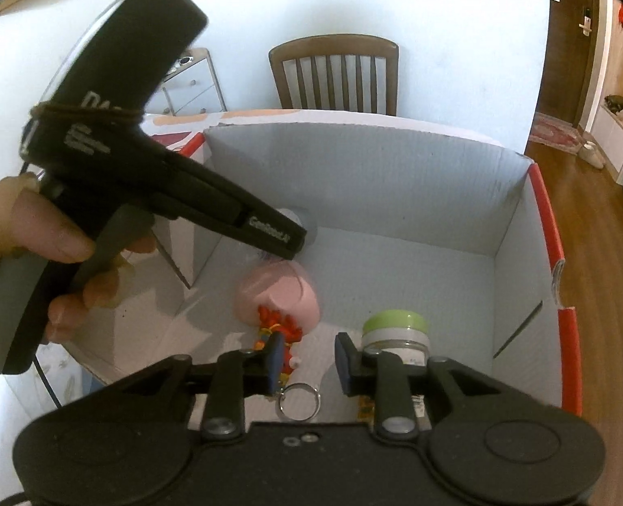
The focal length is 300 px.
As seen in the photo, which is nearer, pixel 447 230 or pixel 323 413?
pixel 323 413

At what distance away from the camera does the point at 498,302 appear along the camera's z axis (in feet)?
0.673

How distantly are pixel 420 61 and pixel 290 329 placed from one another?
103.5cm

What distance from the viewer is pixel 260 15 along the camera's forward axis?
33.84 inches

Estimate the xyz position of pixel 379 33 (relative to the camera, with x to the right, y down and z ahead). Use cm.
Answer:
(23.1, -74.9, 81.4)

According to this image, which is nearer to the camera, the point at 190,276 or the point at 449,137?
the point at 449,137

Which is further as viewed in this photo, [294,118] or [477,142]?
[294,118]

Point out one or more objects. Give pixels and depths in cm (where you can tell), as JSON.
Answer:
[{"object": "pink bowl", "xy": [276, 293], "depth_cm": 22.6}, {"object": "red keychain toy", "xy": [286, 336]}, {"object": "box", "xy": [398, 173], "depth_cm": 22.4}, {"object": "green-lidded jar", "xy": [396, 328], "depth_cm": 17.1}, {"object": "metal ring", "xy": [298, 401]}]

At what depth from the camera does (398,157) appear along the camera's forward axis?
0.702 ft

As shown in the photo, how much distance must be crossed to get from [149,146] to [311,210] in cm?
20.0

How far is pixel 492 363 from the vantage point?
0.604 ft

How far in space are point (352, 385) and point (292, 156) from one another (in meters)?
0.200

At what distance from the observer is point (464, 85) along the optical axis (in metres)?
0.848

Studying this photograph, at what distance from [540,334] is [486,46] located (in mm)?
1044

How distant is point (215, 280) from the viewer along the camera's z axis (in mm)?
270

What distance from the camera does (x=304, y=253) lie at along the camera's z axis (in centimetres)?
27.5

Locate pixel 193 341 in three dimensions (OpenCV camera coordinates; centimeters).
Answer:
(-9.9, 7.4, 23.3)

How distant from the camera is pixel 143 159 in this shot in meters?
0.091
